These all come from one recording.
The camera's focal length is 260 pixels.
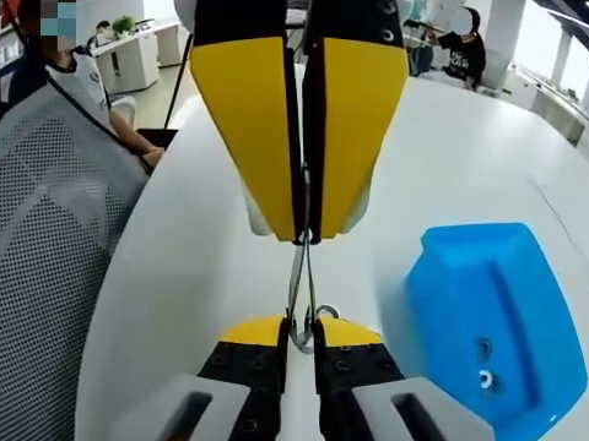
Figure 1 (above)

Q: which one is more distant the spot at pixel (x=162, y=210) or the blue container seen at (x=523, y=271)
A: the spot at pixel (x=162, y=210)
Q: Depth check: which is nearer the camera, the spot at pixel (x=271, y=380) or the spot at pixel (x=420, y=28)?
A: the spot at pixel (x=271, y=380)
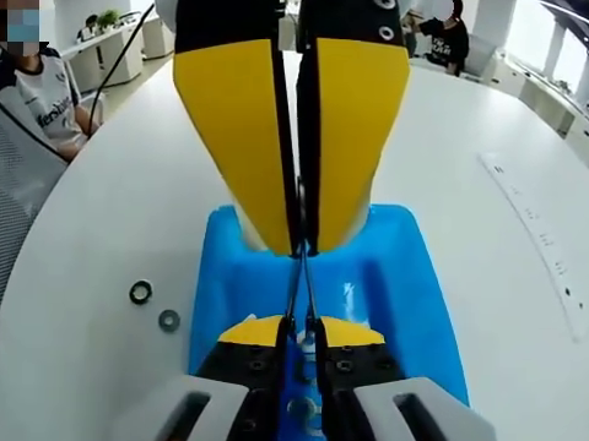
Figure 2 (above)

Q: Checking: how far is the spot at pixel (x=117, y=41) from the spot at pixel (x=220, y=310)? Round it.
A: around 3.55 m
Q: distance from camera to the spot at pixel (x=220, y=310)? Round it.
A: around 0.14 m
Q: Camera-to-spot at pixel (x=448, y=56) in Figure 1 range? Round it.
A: around 1.56 m
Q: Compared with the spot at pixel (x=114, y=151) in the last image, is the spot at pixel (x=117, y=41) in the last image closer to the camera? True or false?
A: false
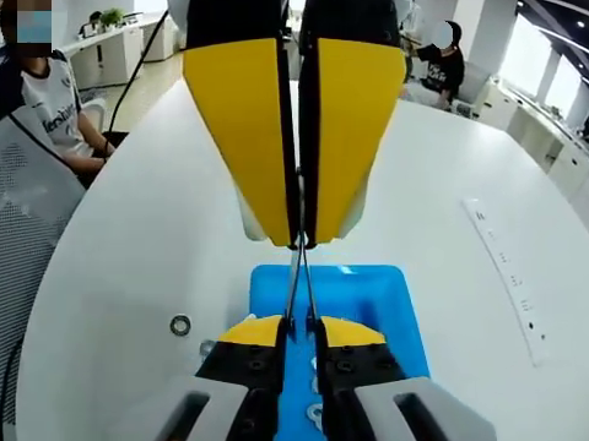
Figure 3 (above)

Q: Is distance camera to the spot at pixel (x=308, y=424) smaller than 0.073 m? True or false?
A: false
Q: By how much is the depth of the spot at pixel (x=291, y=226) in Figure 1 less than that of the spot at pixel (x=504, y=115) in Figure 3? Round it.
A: 1.97 m
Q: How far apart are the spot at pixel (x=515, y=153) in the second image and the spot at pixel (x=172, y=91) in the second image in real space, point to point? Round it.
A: around 0.63 m
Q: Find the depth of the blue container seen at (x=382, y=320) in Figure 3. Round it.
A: around 0.21 m
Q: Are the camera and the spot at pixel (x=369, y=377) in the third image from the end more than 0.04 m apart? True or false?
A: true
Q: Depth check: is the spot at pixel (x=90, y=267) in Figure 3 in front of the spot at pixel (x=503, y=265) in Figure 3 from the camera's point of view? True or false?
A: true
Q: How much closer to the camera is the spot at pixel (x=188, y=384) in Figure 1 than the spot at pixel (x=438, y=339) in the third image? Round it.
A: 0.15 m
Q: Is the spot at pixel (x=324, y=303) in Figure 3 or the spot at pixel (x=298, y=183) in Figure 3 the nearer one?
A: the spot at pixel (x=298, y=183) in Figure 3
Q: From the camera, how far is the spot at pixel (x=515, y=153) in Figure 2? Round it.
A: around 0.32 m
